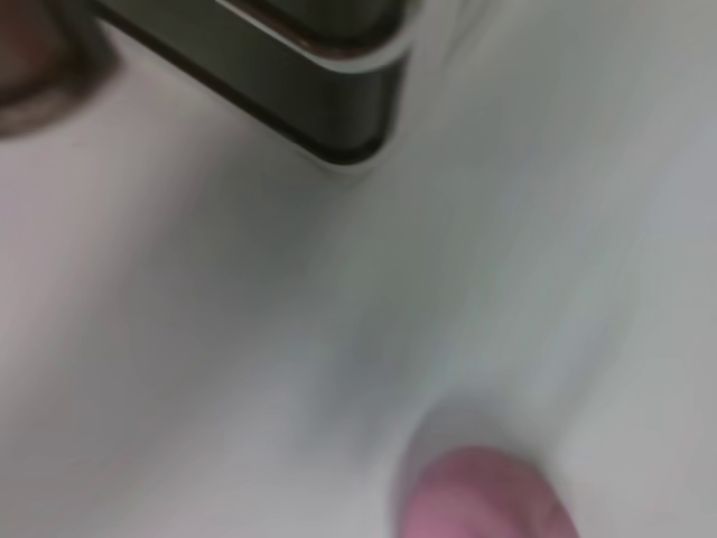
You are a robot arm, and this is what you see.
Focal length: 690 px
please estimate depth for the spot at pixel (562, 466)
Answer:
approx. 29.0 cm
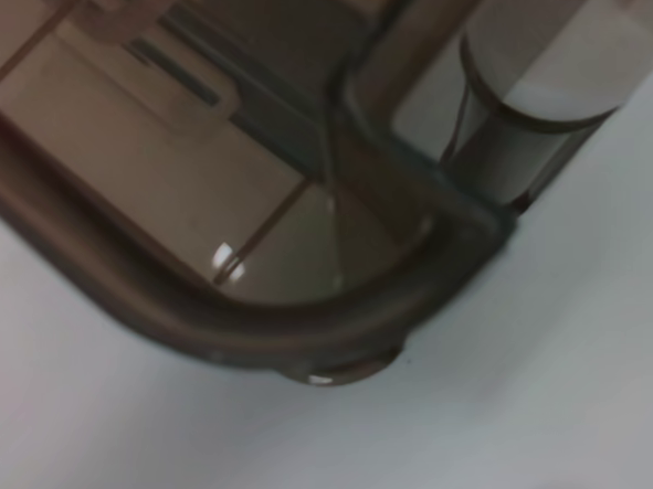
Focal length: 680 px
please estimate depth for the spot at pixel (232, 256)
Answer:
approx. 33.8 cm
